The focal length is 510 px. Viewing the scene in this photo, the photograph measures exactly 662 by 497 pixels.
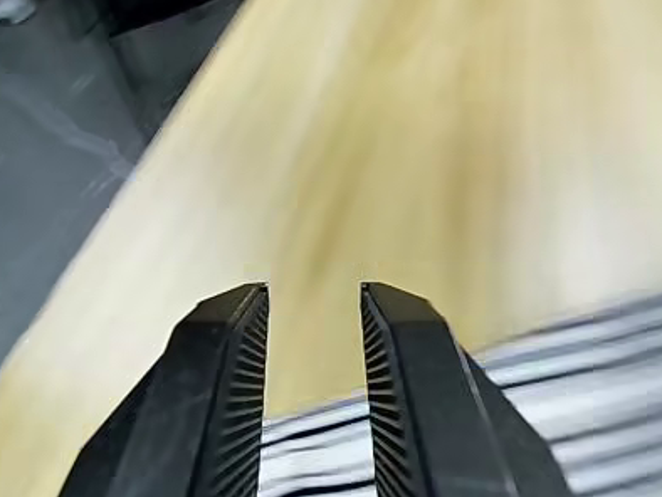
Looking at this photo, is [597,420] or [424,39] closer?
[597,420]

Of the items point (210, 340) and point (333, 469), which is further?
point (333, 469)

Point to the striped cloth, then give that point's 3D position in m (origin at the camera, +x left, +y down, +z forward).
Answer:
(661, 405), at (-0.106, 0.051, 0.165)

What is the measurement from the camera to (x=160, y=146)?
318mm

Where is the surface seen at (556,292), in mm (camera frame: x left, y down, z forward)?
(-88, 17, 199)

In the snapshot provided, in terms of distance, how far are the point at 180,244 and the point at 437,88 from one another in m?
0.174

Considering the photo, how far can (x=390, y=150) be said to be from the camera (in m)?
0.276

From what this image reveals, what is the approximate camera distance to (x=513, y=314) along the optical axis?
0.197 meters

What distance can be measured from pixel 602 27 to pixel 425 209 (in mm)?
178

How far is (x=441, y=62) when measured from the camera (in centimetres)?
32.3

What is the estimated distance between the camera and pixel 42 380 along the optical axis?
0.215m

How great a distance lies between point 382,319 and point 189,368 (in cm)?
3.0

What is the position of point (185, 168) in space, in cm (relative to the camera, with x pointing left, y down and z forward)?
(8.5, -4.7, 29.8)

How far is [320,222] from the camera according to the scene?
249 millimetres

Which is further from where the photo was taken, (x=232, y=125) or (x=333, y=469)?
(x=232, y=125)

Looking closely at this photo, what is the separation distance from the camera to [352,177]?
0.879 ft

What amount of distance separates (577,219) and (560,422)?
0.309 ft

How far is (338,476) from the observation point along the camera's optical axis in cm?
16.8
